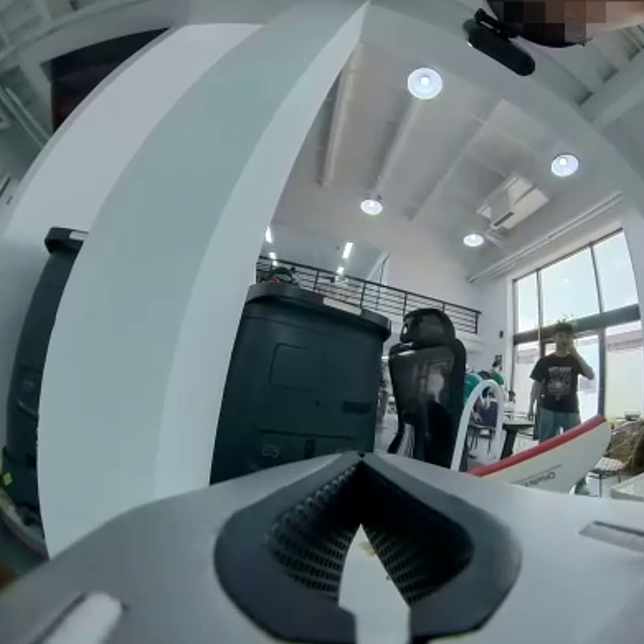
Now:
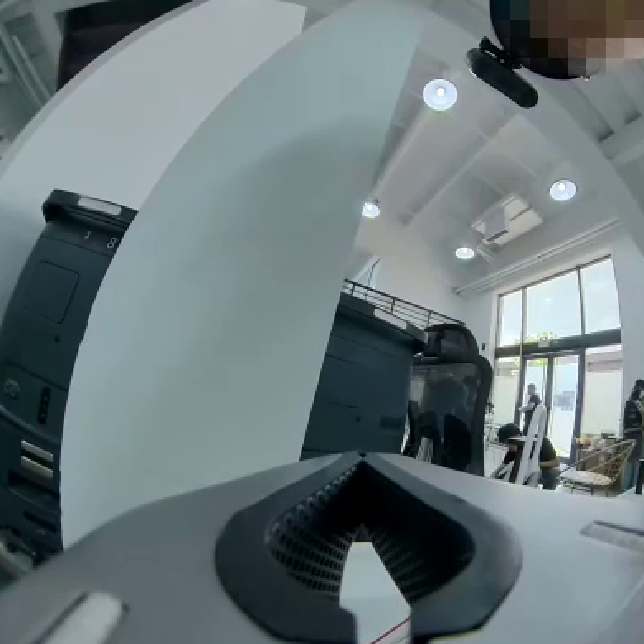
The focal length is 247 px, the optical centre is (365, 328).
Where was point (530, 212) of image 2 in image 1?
[535, 191]
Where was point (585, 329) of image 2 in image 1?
[603, 308]
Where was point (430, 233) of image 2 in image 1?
[436, 224]
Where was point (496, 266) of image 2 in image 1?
[507, 251]
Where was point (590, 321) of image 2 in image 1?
[608, 299]
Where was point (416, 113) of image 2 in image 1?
[407, 105]
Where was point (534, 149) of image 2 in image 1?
[530, 126]
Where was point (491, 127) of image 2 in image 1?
[481, 110]
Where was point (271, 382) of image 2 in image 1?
[150, 345]
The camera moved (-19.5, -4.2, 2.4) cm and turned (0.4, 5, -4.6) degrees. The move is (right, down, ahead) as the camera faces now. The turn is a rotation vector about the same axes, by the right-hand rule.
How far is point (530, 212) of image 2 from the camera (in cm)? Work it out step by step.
In image 1: (535, 191)
Lens distortion: too large to triangulate
Depth by eye ~ 475.1 cm
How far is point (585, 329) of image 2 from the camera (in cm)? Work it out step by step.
In image 1: (603, 308)
Lens distortion: too large to triangulate
Depth by eye ~ 427.0 cm
